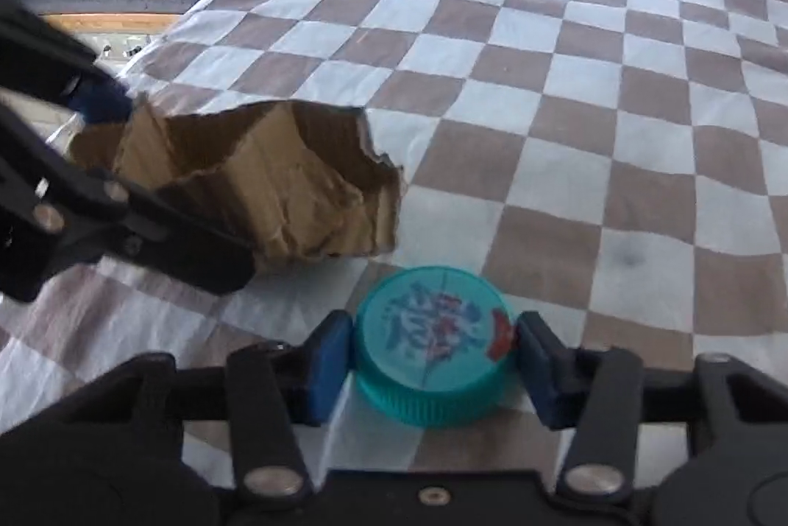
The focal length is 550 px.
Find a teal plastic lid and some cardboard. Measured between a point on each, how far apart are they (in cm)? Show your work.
Teal plastic lid: pixel (432, 337), depth ≈ 13.0 cm
Cardboard: pixel (289, 174), depth ≈ 15.9 cm
Gap in the image plane ≈ 5.9 cm
Depth gap = 15.9 - 13.0 = 2.9 cm
Straight-line distance = √(gap in the image plane² + depth gap²) = √(5.9² + 2.9²) = 6.6 cm
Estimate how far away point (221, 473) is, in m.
0.124
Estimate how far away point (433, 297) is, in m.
0.139
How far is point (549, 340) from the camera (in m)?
0.114
